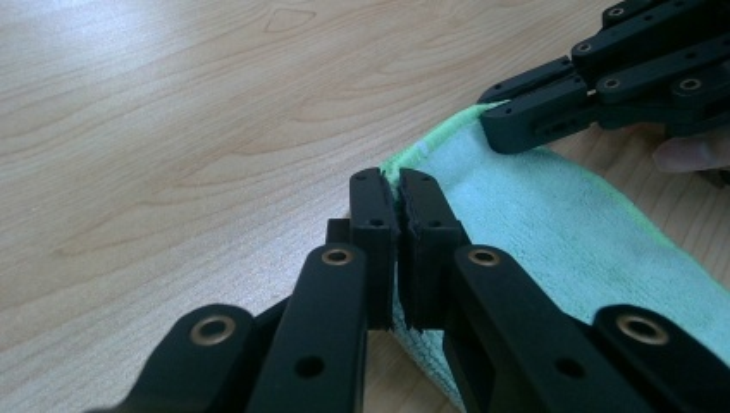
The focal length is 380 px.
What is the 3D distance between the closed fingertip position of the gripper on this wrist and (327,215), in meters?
0.035

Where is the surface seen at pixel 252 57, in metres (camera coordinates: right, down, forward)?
(-0.052, -0.068, 0.170)

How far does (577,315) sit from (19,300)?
17.6cm

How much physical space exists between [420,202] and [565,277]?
86mm

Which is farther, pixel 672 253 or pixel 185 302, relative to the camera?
pixel 672 253

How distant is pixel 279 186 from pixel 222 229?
2.6 centimetres

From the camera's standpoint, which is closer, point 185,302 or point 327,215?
point 185,302

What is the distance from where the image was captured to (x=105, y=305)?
10.9cm

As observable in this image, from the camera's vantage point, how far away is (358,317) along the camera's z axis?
61mm

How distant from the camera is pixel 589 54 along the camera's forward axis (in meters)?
0.151

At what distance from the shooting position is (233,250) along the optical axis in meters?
0.126

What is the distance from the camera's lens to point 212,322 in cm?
6.2

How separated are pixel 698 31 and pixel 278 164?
166 mm

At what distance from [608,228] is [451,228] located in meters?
0.120

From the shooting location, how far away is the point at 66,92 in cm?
14.1

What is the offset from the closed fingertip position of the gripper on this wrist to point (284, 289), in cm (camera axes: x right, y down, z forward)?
(-3.6, 2.0, 0.9)

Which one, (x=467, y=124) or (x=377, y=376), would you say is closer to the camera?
(x=377, y=376)

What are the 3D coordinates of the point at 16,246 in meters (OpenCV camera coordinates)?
(-0.105, 0.012, 0.112)

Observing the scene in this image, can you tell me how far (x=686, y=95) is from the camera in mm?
119

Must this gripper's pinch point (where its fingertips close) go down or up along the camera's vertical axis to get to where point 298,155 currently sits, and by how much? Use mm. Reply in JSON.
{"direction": "up", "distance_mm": 28}

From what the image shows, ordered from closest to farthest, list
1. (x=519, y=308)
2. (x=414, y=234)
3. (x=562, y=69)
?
1. (x=519, y=308)
2. (x=414, y=234)
3. (x=562, y=69)

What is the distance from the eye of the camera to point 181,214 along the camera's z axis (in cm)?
12.8

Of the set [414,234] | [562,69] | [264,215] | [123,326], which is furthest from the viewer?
[562,69]

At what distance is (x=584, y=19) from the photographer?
10.04 inches

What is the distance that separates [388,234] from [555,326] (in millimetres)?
37

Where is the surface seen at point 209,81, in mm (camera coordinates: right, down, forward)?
(-66, -53, 158)

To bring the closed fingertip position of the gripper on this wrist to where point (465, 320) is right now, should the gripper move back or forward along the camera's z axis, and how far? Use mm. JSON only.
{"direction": "back", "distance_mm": 39}
